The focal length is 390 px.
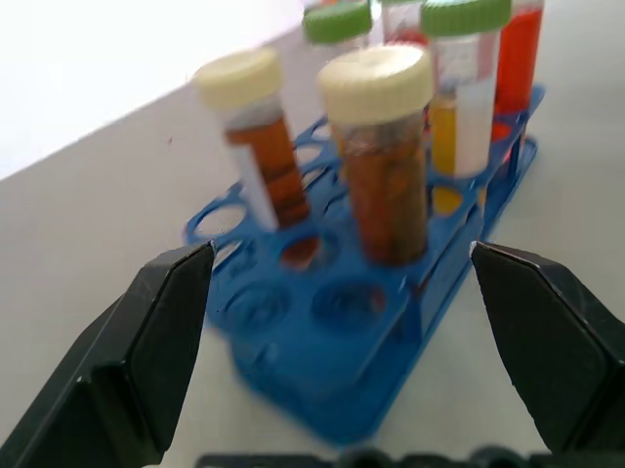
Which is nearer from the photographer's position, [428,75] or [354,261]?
[428,75]

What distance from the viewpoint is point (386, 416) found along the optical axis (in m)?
0.155

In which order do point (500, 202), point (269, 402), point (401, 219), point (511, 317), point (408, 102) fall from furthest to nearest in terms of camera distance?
point (500, 202) → point (269, 402) → point (401, 219) → point (408, 102) → point (511, 317)

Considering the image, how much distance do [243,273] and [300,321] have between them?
0.141ft

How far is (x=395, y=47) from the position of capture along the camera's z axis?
12.7 cm

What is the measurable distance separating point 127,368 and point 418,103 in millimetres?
100

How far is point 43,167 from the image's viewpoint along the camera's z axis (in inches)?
19.94

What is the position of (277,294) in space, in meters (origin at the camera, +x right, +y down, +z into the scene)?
(-0.013, 0.024, 0.154)

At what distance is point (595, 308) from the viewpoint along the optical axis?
0.067 m

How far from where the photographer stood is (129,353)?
0.197ft

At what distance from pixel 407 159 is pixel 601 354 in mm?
78

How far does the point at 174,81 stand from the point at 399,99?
2.016 feet

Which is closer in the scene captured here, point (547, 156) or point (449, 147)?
point (449, 147)

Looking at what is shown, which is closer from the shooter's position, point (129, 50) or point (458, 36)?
point (458, 36)

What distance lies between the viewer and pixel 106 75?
0.548 m

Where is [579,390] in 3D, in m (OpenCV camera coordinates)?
(0.045, 0.026, 0.064)

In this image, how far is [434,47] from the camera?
15.2cm

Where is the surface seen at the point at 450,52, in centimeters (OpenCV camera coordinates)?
(5.5, -7.2, 15.0)

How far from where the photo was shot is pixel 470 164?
0.179 m

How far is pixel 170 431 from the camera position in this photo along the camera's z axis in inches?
2.86

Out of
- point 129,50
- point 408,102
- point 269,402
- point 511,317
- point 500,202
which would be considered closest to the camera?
point 511,317

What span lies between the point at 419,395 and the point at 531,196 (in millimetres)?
148

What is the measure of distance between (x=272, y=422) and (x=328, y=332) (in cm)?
5.9
